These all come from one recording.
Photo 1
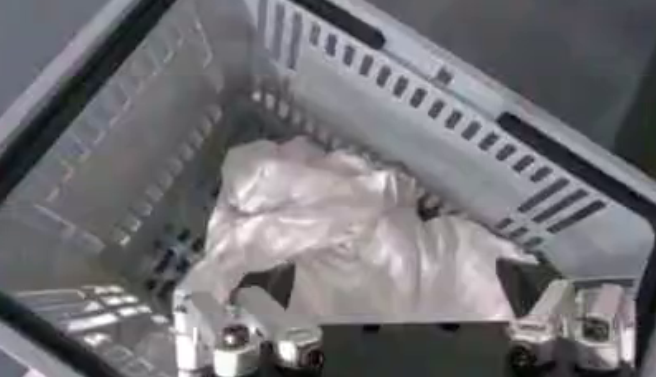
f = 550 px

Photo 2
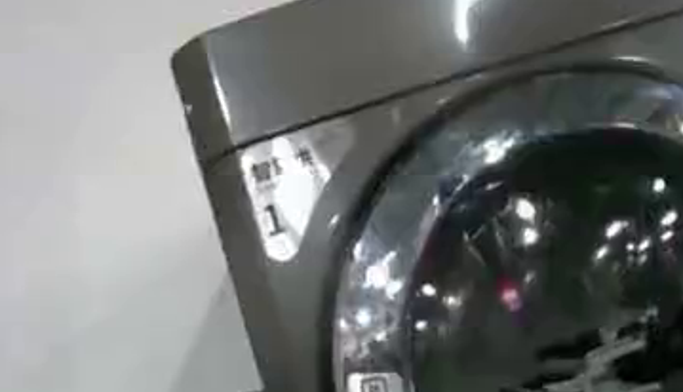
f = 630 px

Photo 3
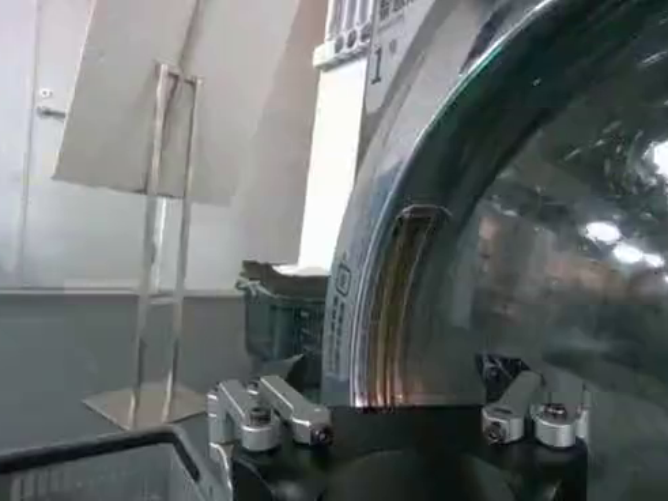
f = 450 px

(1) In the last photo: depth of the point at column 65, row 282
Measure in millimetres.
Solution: 2991 mm
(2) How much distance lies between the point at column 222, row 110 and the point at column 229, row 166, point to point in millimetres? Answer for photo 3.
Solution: 182 mm
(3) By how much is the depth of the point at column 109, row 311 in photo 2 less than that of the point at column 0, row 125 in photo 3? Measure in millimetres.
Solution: 1369 mm
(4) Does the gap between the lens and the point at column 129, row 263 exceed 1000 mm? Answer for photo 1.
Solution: no
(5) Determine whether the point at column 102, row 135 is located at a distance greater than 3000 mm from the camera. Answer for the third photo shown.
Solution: no
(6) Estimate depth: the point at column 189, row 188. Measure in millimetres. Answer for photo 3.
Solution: 1427 mm
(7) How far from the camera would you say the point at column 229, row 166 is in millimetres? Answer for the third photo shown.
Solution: 1547 mm
